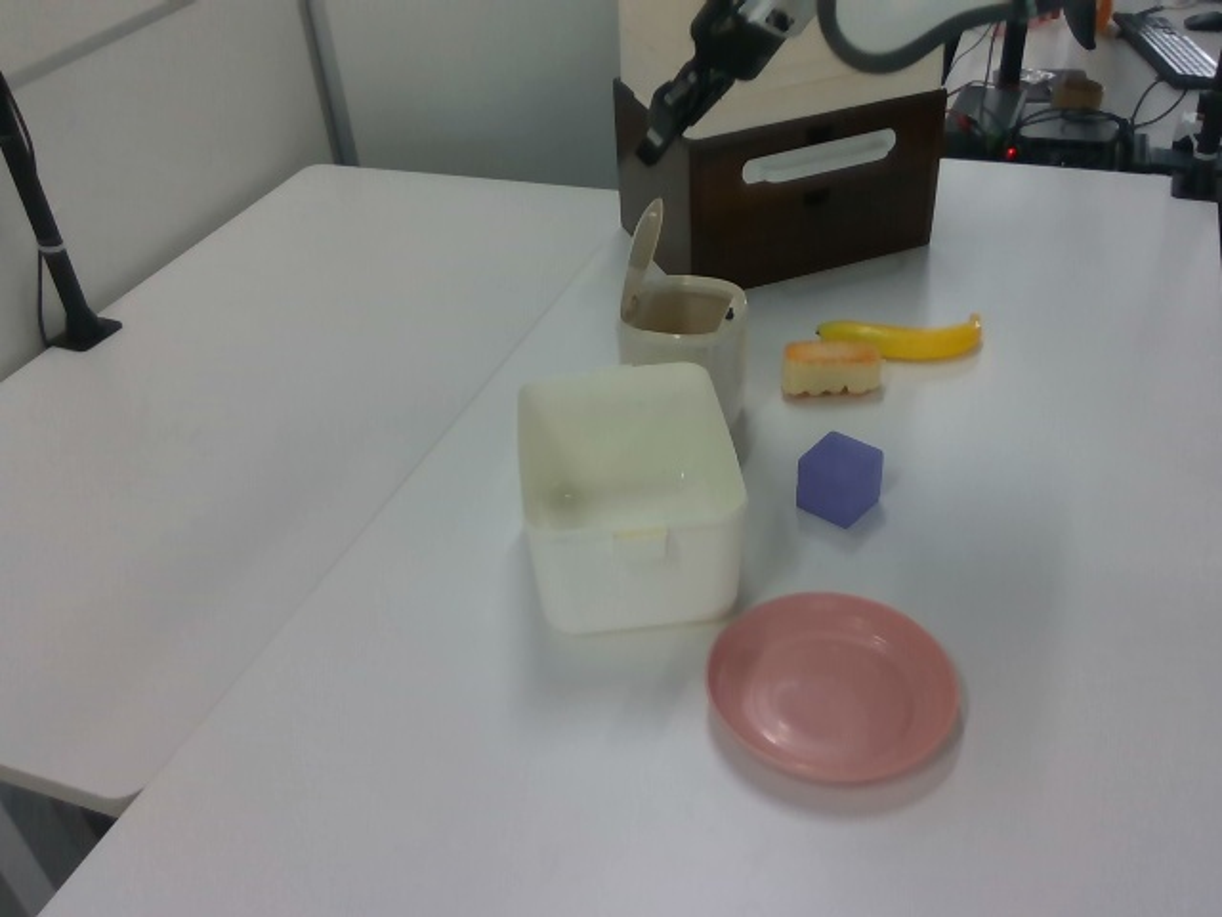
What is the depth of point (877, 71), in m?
0.882
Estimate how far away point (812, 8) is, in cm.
96.4
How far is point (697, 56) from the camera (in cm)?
100.9
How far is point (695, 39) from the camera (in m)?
1.008
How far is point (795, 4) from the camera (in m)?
0.954
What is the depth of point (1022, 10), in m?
0.818
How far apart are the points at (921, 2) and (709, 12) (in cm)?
22.5
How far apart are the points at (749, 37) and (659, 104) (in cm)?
9.6
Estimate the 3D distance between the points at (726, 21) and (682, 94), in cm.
7.0
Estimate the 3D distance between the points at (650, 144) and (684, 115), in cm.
4.8
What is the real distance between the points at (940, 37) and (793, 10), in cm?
15.8
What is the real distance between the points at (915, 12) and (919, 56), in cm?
3.6
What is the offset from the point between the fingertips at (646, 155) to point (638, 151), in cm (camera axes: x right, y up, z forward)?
-0.8, 0.0, -1.2
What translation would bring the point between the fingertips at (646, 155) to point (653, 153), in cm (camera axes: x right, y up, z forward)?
0.7, -0.2, -1.6
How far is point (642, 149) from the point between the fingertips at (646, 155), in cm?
1.8
